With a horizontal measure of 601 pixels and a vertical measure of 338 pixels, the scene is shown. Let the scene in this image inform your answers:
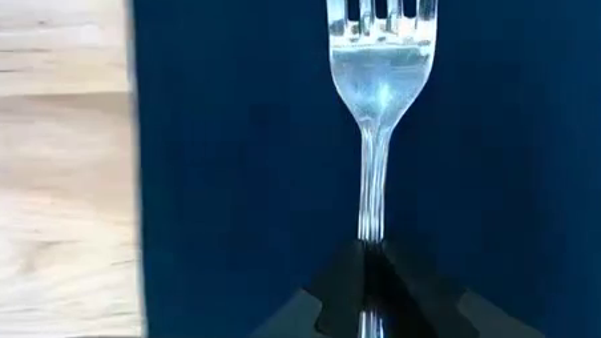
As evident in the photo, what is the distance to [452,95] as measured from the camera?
4.48 inches

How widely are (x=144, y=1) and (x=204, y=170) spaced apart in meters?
0.05

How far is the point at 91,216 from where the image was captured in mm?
132

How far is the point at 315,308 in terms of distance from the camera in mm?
64

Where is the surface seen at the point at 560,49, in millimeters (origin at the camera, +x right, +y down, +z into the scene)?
(68, -31, 110)

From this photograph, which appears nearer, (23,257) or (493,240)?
(493,240)

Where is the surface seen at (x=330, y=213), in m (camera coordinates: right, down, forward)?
(0.008, 0.012, 0.120)

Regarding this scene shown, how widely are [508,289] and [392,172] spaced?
0.04 m

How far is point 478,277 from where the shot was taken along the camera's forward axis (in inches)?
4.57

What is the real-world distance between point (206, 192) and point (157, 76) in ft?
0.12

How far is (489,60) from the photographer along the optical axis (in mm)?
112

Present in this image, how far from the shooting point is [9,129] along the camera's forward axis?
0.13m

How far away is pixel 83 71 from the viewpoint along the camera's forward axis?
129 mm

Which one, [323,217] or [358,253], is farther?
[323,217]

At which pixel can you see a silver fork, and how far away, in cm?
(380, 80), 11.1 cm

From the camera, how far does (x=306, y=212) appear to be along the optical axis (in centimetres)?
12.1

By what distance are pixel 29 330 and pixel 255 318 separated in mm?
75

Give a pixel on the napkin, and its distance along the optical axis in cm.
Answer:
[230,133], 12.2 cm

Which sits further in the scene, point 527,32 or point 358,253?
point 527,32
